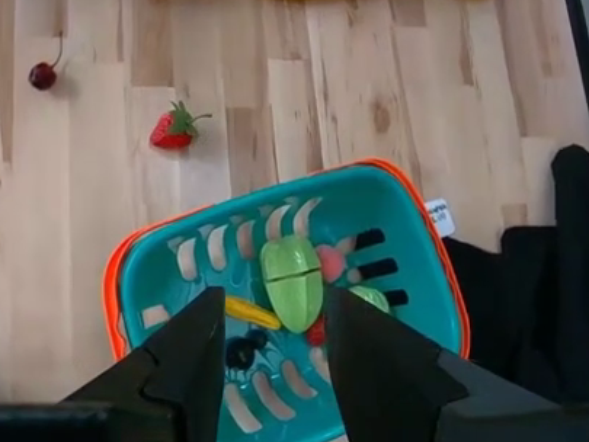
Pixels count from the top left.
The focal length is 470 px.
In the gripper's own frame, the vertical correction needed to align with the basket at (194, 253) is 0.098 m down.
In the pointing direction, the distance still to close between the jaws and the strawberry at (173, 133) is 0.290 m.
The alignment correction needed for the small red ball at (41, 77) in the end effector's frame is 0.173 m to the left and 0.041 m up.
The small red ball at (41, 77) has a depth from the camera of 0.383 m.
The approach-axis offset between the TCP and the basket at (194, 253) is 0.266 m.
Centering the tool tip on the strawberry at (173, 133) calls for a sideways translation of 0.065 m to the left.
